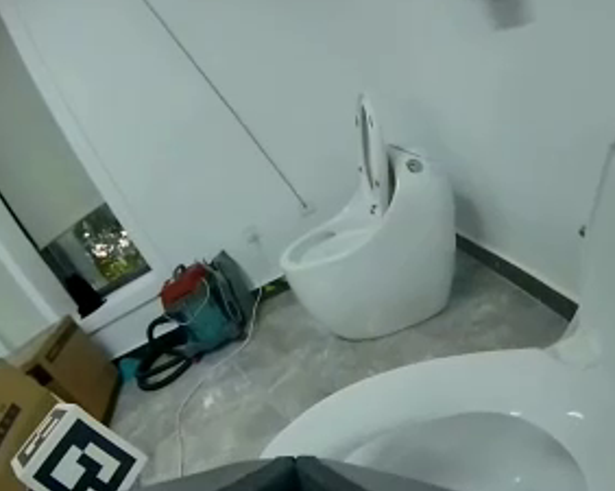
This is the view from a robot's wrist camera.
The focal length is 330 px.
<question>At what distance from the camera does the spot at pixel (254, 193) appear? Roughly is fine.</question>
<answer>1.8 m</answer>
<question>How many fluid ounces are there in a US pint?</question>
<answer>There are 16 US fluid ounces in a US pint.</answer>
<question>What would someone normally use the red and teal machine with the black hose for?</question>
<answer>Vacuuming up dust and dirt</answer>
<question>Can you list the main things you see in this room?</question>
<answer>Toilets, a vacuum cleaner, boxes, a window, a patterned cube</answer>
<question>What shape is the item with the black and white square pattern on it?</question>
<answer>Roughly a cube</answer>
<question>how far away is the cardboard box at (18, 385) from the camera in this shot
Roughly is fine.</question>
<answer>1.0 m</answer>
